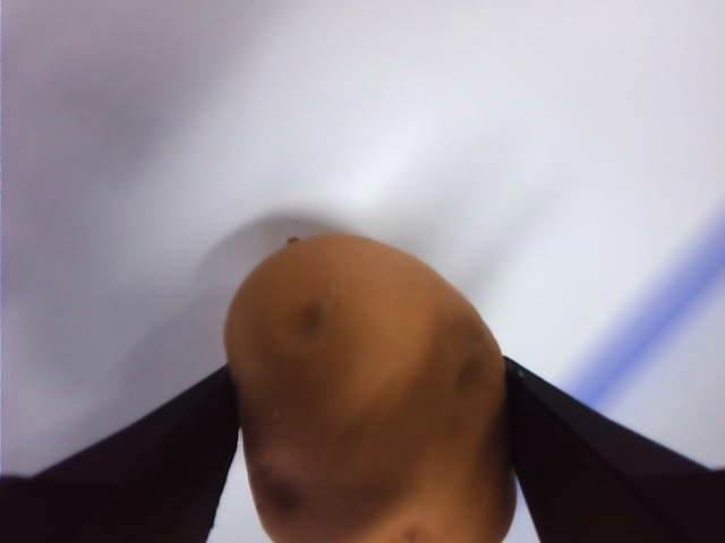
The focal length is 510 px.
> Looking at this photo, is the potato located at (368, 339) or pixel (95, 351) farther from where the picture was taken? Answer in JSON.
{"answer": "pixel (95, 351)"}
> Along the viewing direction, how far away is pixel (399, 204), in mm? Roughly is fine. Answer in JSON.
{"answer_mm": 167}
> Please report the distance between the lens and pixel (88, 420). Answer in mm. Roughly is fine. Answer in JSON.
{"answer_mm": 157}
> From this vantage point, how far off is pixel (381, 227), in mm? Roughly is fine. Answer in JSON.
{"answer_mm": 167}
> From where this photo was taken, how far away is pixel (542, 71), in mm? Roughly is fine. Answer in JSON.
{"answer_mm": 169}
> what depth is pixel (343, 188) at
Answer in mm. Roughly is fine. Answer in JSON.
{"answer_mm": 161}
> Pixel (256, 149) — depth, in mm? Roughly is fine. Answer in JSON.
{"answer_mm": 153}
